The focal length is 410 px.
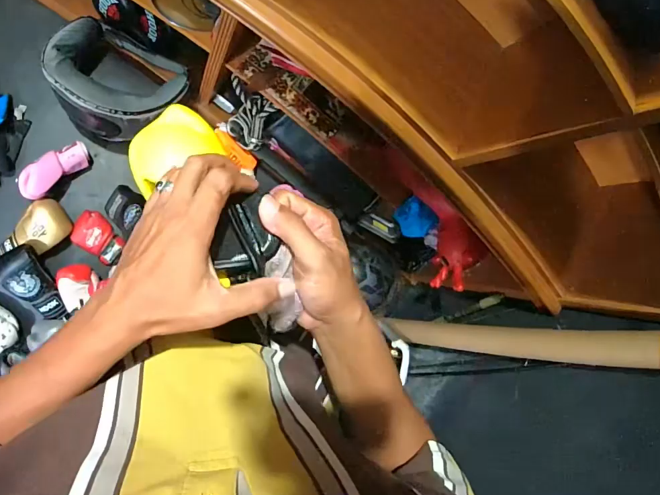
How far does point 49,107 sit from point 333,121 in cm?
101.8

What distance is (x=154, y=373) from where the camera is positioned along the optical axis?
311 millimetres

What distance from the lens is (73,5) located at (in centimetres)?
104.2

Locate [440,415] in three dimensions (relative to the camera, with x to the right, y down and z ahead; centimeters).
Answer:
(32.3, 44.8, 103.8)

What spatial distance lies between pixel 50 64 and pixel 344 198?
1.013 meters

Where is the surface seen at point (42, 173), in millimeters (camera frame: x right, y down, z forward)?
(-860, -221, 1017)

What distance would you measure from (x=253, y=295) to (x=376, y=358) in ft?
0.461

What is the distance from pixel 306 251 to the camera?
1.018ft

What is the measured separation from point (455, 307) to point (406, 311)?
0.371m

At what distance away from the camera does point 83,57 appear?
3.445 feet

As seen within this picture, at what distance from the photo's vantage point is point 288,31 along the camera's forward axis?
639mm

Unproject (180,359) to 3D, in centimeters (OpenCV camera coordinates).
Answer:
(-12.7, 10.1, 33.7)

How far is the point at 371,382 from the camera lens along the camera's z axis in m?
0.359

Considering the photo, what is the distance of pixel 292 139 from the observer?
4.076 ft

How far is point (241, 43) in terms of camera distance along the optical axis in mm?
949

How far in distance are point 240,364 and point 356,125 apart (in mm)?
773

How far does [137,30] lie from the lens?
106.2cm

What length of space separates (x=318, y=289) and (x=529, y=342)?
2.900 ft
